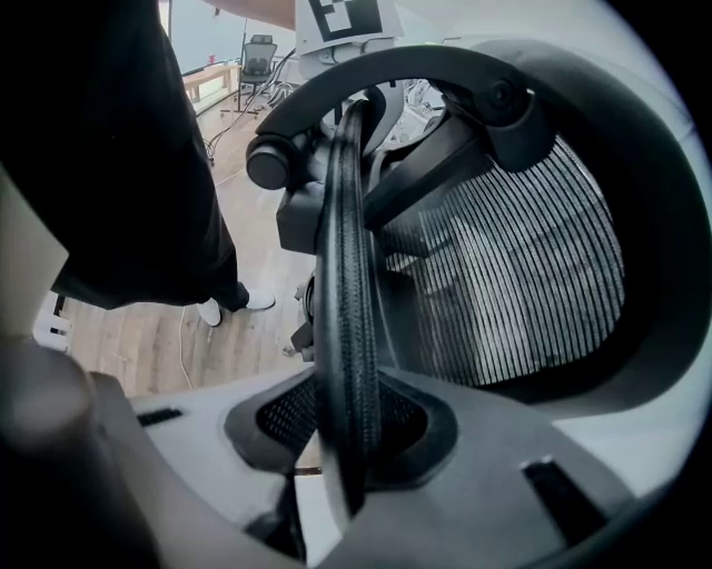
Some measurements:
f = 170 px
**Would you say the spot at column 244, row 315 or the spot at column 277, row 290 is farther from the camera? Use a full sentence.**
Of the pair the spot at column 244, row 315 and the spot at column 277, row 290, the one farther out is the spot at column 277, row 290.

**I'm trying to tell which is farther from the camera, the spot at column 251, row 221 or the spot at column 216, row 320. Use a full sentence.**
Of the spot at column 251, row 221 and the spot at column 216, row 320, the more distant from the viewpoint is the spot at column 251, row 221.

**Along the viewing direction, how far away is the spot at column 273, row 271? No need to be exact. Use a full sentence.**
The image puts the spot at column 273, row 271 at a depth of 105 cm.

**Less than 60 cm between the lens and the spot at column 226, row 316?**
no

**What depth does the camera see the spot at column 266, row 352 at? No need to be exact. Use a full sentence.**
The spot at column 266, row 352 sits 88 cm from the camera.

